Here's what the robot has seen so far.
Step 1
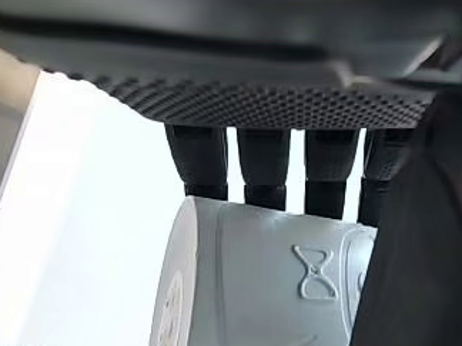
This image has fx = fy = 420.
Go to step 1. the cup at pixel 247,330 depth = 98 mm.
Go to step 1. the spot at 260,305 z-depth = 101 mm.
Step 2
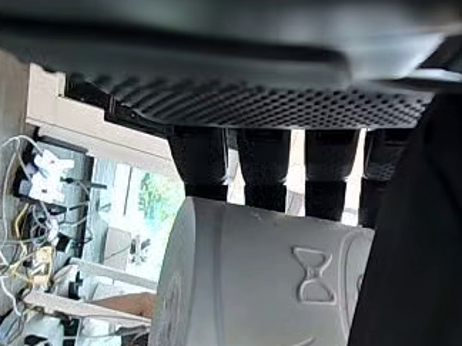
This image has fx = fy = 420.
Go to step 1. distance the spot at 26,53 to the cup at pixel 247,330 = 70 mm.
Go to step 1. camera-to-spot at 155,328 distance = 129 mm.
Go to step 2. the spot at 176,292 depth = 117 mm.
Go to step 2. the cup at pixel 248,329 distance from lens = 96 mm.
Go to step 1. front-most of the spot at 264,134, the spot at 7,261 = The spot at 264,134.
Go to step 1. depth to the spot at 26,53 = 62 mm.
